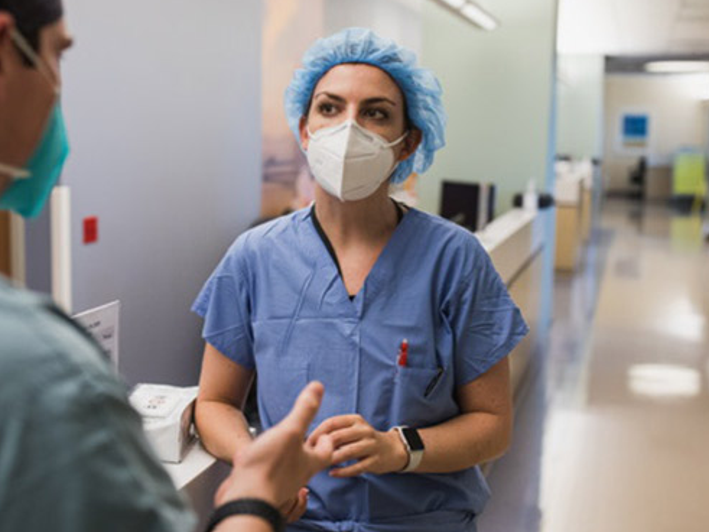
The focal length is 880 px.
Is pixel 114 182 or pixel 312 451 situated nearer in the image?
pixel 312 451

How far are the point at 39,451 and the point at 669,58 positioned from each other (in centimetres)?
1509

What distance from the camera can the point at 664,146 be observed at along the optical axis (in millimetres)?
19446

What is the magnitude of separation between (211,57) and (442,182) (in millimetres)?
1715

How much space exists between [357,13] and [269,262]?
6.01 m

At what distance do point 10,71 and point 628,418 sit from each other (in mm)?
4763

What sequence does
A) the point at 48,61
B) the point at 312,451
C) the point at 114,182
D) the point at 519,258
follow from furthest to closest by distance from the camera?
the point at 519,258 → the point at 114,182 → the point at 312,451 → the point at 48,61

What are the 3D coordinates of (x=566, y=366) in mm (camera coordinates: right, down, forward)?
(1436, 678, 6018)

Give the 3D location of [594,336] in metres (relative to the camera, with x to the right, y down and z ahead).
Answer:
(1.86, 0.54, 6.88)

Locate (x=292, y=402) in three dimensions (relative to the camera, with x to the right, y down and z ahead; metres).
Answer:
(-0.11, 0.23, 1.51)

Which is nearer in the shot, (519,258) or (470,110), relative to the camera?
(519,258)

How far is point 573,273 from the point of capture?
9741 millimetres

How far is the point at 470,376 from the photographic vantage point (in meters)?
1.55

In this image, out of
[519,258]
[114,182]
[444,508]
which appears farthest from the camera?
[519,258]

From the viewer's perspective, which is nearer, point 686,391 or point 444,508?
point 444,508

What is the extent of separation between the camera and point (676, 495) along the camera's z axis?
13.1 ft

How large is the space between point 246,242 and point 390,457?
1.59 feet

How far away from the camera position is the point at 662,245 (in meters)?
12.1

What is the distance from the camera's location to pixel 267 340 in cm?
154

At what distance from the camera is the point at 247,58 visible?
548cm

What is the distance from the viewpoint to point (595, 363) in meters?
6.09

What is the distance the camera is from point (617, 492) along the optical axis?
401 cm

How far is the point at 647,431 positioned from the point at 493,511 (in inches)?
56.0
